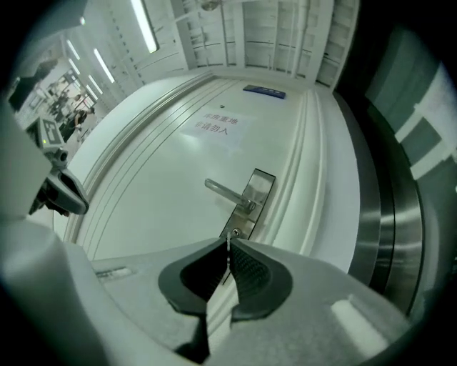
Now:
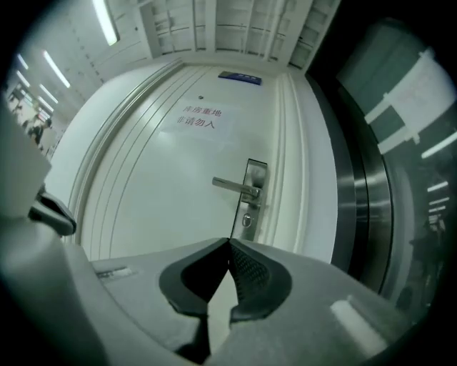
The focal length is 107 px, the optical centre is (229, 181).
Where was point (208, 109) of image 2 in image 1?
[226, 117]
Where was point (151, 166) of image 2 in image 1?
[161, 161]
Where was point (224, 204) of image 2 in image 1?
[217, 211]
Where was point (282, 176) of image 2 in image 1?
[290, 193]
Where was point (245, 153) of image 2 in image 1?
[253, 162]
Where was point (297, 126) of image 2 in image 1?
[317, 139]
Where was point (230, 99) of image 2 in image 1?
[250, 109]
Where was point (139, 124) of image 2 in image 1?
[161, 125]
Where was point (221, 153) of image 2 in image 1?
[227, 159]
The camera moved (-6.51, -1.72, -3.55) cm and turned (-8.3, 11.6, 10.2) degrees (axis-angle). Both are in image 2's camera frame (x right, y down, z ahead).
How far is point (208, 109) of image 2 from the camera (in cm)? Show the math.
Match in image 1: (226, 117)
Lens distortion: too large to triangulate
Estimated depth ≈ 42.6 cm
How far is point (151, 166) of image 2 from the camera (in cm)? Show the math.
Match in image 1: (161, 161)
Lens distortion: too large to triangulate
Estimated depth ≈ 34.3 cm
